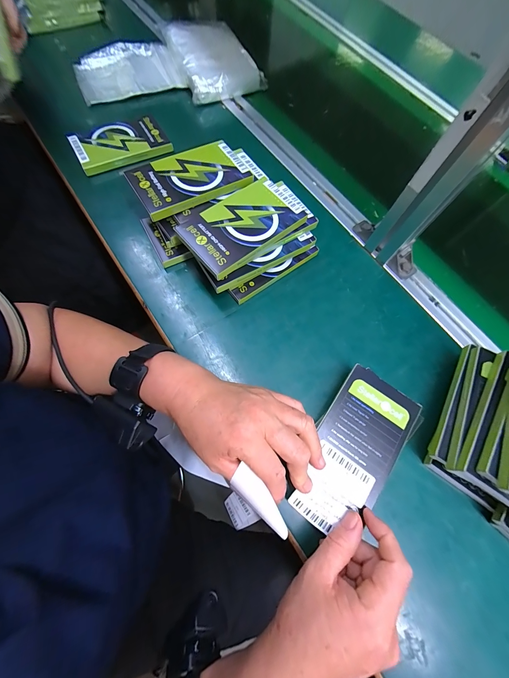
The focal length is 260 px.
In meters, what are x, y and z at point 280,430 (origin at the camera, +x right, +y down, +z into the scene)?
(0.021, 0.074, 0.209)

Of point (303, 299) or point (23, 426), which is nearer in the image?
point (23, 426)

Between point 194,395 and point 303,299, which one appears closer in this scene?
point 194,395

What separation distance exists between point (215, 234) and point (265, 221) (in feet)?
0.193

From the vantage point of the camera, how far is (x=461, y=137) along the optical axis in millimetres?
221

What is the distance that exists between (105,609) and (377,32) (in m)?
1.596

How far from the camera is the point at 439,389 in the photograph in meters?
0.297

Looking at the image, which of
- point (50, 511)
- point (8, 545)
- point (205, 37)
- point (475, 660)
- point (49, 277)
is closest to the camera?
point (8, 545)

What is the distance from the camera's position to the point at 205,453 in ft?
0.692

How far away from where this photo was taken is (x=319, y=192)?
1.343 ft

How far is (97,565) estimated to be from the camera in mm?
202

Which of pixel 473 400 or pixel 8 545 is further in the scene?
pixel 473 400

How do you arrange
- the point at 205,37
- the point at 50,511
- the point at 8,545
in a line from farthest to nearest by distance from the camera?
1. the point at 205,37
2. the point at 50,511
3. the point at 8,545

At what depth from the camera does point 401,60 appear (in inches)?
40.63

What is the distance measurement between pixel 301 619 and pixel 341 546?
55mm

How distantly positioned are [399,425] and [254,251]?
235mm

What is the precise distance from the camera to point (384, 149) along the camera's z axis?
21.16 inches

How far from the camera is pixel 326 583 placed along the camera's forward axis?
193 mm

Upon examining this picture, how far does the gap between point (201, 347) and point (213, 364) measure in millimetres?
25

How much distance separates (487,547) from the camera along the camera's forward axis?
24.8 cm

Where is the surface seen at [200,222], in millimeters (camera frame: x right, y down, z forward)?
(-61, -131, 286)

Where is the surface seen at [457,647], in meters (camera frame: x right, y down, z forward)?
(0.177, 0.268, 0.223)

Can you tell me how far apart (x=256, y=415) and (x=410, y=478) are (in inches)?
7.50
